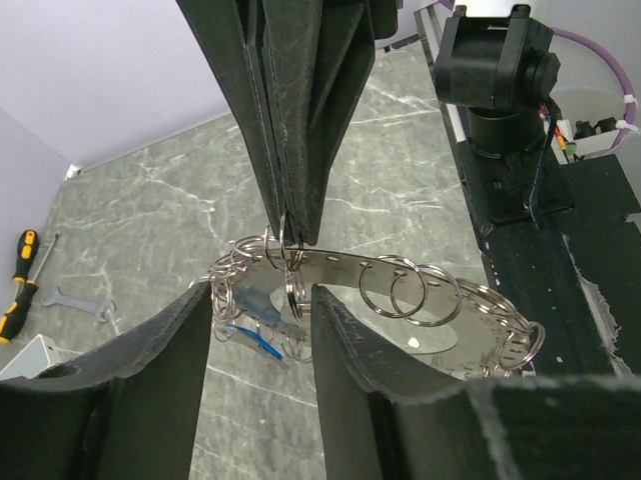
1. Checking: how far is the spot at pixel (183, 431) from my camera right now? I need it in millimeters.
105 mm
2. Depth check: is the spot at pixel (143, 212) in front of the spot at pixel (381, 233) from the camera's point of view?
no
3. How far from the camera would you say the spot at pixel (516, 179) is? I need it in millimeters.
430 mm
4. Need depth of the spot at pixel (327, 225) from the camera. I need it in millimeters.
504 mm
5. How far would I have to move to get from the spot at pixel (381, 233) to the spot at pixel (516, 179) in a straight line? I need it in millimeters.
138 mm
